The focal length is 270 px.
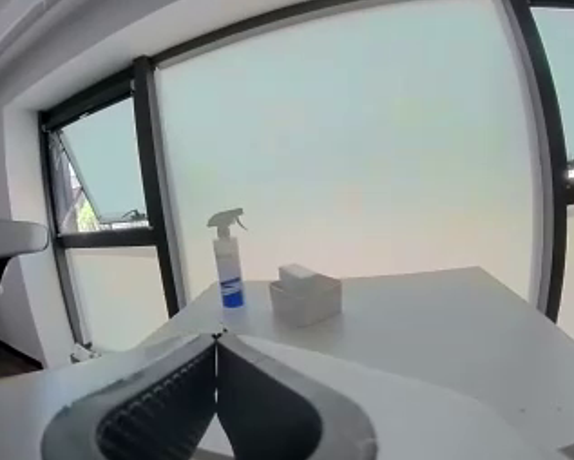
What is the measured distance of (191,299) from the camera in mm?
1317

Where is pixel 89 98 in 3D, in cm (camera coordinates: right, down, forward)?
(-105.6, -72.8, 114.9)

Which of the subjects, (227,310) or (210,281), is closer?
(227,310)

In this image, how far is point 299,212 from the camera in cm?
114.3

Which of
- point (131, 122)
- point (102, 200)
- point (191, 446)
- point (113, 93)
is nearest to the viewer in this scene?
point (191, 446)

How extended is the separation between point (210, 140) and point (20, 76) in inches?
46.60

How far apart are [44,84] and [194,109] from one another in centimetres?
84.5

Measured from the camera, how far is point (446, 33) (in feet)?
2.923

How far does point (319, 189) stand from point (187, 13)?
86.2 cm

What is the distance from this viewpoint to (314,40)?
988mm

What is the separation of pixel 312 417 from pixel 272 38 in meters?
1.270

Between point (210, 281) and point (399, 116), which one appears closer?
point (399, 116)

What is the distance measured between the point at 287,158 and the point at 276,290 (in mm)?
645

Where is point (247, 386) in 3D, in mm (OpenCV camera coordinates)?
(-12, 55, 89)

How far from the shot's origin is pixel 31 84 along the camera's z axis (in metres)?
0.898

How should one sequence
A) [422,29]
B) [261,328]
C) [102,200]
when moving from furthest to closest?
[102,200]
[422,29]
[261,328]

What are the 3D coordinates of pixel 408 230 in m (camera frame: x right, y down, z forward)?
(0.473, 0.007, 1.076)

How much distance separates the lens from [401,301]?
62.4 cm

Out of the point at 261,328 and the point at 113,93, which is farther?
the point at 113,93

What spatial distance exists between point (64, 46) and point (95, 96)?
0.341 meters

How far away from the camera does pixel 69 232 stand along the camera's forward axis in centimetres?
139.0

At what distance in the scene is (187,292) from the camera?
1.307m

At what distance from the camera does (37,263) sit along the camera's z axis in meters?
1.230
